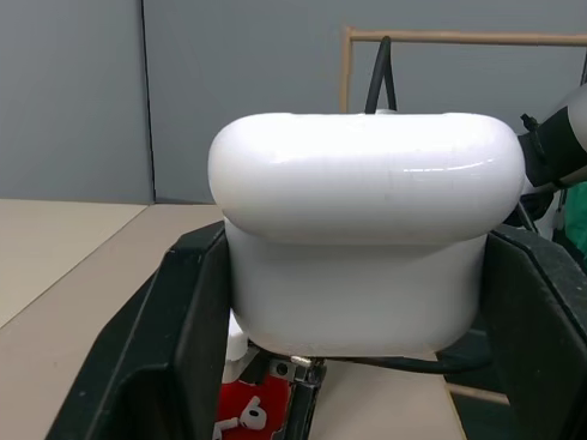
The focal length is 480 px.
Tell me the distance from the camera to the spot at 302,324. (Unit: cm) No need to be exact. 9
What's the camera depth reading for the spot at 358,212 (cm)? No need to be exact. 7
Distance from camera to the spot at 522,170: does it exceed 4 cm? yes
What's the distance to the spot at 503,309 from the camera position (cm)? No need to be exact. 8
